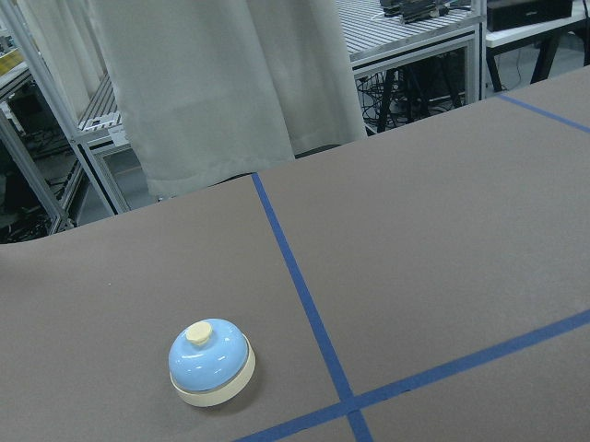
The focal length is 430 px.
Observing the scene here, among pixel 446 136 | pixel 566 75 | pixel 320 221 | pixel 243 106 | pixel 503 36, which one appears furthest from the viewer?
pixel 503 36

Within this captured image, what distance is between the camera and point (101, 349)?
1.315ft

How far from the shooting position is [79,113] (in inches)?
49.25

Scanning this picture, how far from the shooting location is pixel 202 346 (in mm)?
318

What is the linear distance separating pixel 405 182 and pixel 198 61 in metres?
0.752

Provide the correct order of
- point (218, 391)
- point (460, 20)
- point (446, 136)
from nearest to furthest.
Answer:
point (218, 391) < point (446, 136) < point (460, 20)

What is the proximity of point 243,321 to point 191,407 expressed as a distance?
88 millimetres

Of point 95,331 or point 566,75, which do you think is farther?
point 566,75

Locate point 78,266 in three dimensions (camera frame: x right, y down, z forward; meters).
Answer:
(-0.269, 0.055, 0.532)

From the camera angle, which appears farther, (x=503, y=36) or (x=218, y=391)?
(x=503, y=36)

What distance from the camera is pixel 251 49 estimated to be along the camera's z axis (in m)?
1.043

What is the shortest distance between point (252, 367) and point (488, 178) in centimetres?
34.2

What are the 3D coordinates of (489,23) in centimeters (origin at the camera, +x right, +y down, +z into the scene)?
(59.4, -60.9, 130.0)

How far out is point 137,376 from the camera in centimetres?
36.4

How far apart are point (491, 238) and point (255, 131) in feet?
2.801

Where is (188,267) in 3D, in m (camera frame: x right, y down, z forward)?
(-0.119, 0.050, 0.479)

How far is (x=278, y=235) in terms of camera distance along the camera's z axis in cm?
49.3

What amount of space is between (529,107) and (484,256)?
1.114 feet

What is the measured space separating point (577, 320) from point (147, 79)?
40.68 inches

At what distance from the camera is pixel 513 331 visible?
1.043 ft

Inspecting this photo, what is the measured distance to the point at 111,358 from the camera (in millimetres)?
389

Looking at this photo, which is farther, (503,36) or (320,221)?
(503,36)

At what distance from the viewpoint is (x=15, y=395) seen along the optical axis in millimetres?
377
